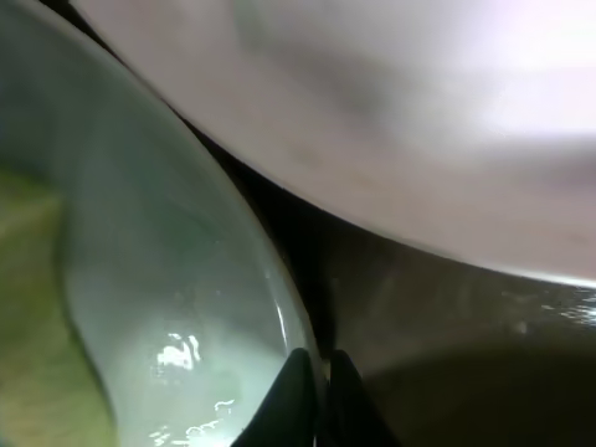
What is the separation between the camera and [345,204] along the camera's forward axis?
8.6cm

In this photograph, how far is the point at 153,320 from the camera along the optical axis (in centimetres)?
12.2

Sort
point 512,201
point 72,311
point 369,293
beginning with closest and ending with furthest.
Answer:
point 512,201, point 369,293, point 72,311

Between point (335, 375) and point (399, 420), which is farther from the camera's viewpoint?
point (399, 420)

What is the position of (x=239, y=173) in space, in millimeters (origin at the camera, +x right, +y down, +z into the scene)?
(-14, -12, 97)

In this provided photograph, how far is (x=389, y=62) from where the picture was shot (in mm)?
76

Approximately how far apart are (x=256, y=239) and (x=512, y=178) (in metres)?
0.058

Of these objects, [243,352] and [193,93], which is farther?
[243,352]

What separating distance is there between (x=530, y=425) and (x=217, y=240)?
3.61 inches

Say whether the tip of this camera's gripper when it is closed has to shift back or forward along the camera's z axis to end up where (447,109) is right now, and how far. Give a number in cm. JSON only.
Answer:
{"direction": "back", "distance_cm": 1.9}

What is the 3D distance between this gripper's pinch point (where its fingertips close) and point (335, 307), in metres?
0.015

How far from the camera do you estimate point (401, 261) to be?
0.091 m

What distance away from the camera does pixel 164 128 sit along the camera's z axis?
0.098 m

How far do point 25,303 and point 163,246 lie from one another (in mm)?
51

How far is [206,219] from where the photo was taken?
10.3 cm

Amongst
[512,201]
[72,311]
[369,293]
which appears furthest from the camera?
[72,311]

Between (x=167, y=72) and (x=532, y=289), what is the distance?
9.4 centimetres

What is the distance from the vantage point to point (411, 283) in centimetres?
9.2

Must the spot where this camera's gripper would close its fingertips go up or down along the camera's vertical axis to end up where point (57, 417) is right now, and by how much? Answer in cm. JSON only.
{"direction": "down", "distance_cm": 2.9}

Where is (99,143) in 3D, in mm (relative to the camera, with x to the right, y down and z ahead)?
(-51, -21, 106)

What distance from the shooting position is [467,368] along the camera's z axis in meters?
0.097

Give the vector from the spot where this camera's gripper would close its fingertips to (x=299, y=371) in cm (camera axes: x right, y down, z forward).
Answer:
(-0.4, -0.5, -1.6)

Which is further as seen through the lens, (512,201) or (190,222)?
(190,222)

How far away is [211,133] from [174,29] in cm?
2.3

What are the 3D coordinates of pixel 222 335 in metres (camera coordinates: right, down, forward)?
(-0.021, 0.032, 0.114)

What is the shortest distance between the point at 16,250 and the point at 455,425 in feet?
0.430

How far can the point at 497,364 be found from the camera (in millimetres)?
94
